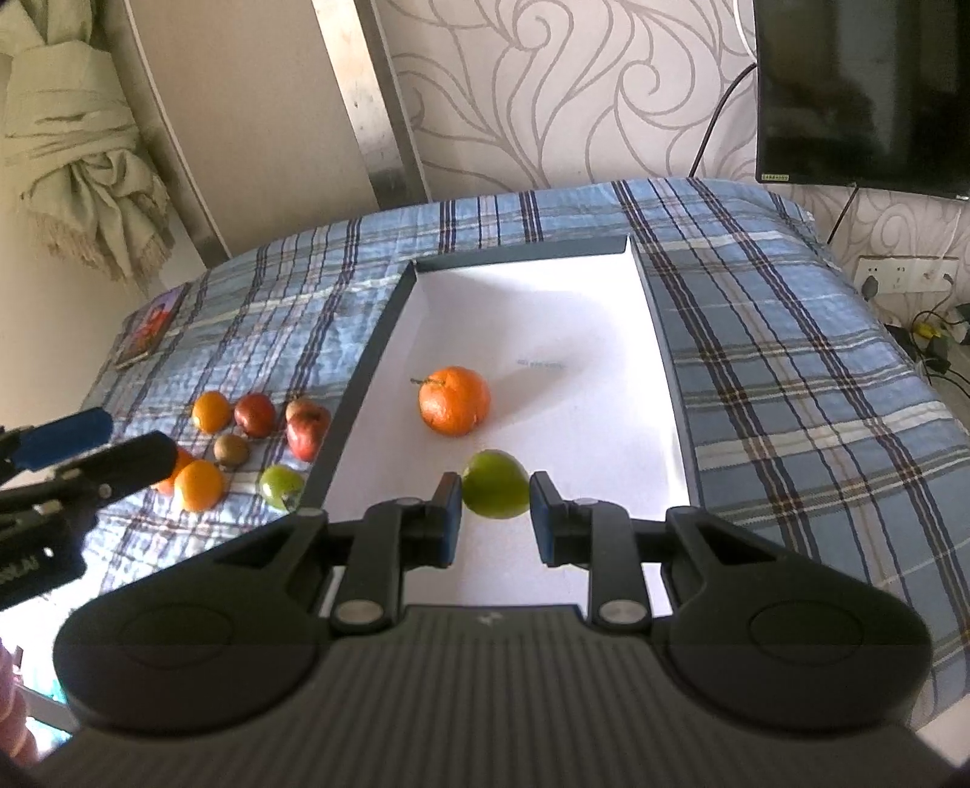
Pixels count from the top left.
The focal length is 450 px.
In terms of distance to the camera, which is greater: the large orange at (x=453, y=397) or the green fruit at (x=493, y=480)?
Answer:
large orange
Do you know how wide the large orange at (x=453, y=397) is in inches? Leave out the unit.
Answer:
1.5
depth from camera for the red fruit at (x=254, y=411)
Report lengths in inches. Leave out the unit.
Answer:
11.1
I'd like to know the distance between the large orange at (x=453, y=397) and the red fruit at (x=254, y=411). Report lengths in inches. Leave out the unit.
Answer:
6.0
